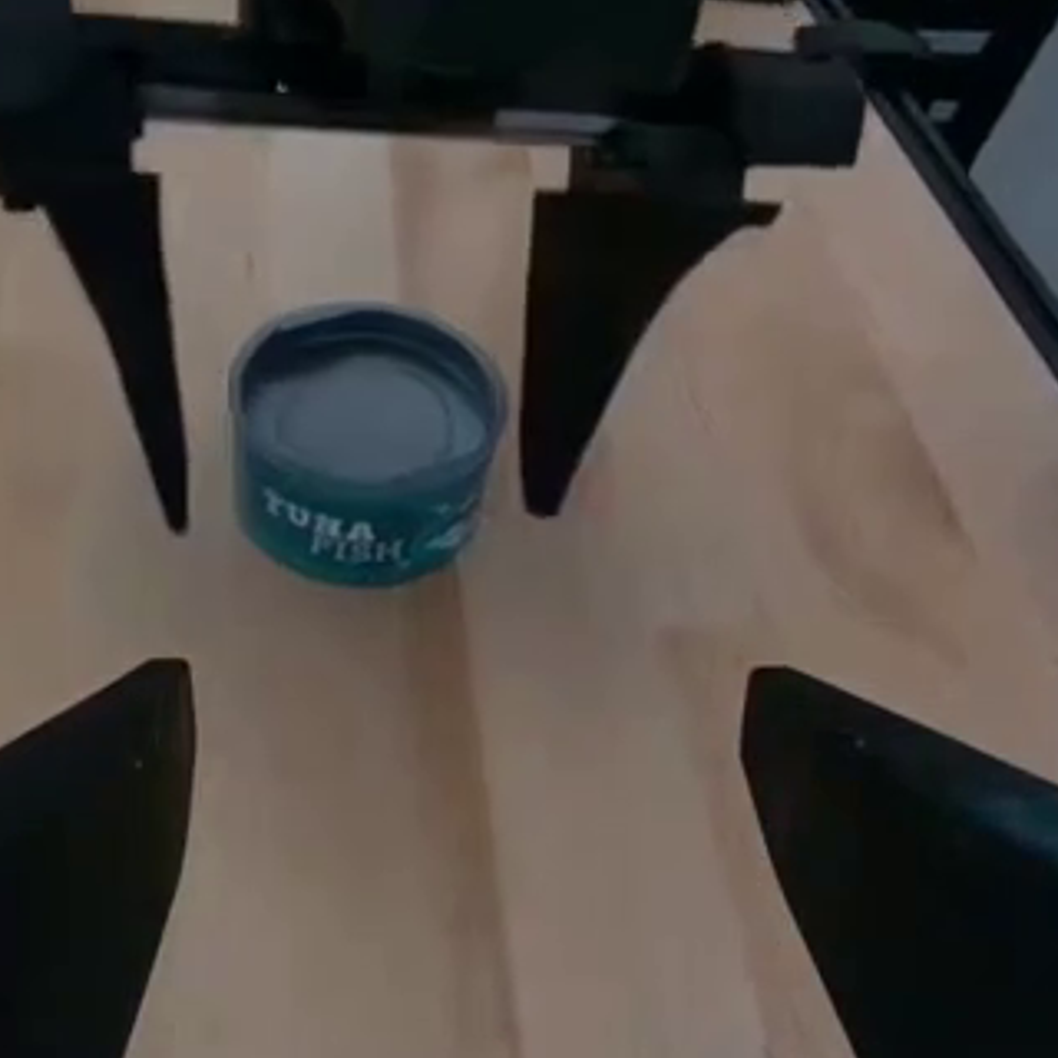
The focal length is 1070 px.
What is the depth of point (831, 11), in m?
0.502
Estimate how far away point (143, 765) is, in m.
0.087
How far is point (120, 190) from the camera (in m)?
0.183
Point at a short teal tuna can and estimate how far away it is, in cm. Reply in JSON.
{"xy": [368, 447], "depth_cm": 24.3}
